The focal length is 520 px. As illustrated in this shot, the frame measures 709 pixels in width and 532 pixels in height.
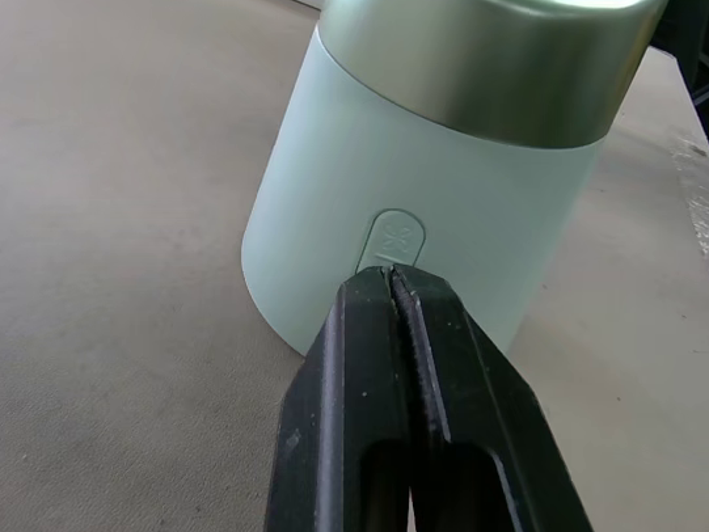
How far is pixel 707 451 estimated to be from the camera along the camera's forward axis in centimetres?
12.9

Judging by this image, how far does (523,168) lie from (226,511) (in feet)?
0.26

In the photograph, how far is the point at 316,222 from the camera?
105 mm

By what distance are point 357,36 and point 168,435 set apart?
8.0 centimetres

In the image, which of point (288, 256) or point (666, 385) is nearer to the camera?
point (288, 256)

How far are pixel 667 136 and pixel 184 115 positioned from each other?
0.977 feet

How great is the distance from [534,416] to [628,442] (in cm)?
8.0

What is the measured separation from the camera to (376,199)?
0.316 feet

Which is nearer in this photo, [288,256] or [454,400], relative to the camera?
[454,400]

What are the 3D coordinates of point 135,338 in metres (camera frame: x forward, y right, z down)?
(0.110, -0.046, 0.015)

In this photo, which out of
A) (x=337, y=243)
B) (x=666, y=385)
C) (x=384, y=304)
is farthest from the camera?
(x=666, y=385)

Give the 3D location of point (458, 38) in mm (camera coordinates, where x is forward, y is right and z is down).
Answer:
(81, 17, -37)

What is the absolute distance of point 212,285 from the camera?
127 mm

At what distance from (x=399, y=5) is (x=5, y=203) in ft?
0.35

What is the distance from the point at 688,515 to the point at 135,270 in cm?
13.8

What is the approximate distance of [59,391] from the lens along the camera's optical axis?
0.10 meters

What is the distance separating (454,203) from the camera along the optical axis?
94mm

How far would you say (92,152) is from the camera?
0.15 m

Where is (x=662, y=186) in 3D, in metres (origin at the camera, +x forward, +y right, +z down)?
(0.257, 0.157, -0.041)

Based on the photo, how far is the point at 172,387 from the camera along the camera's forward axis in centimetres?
10.4

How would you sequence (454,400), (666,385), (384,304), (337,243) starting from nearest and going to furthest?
1. (454,400)
2. (384,304)
3. (337,243)
4. (666,385)

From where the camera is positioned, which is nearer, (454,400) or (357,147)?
(454,400)

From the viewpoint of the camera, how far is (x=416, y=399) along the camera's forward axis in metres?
0.06
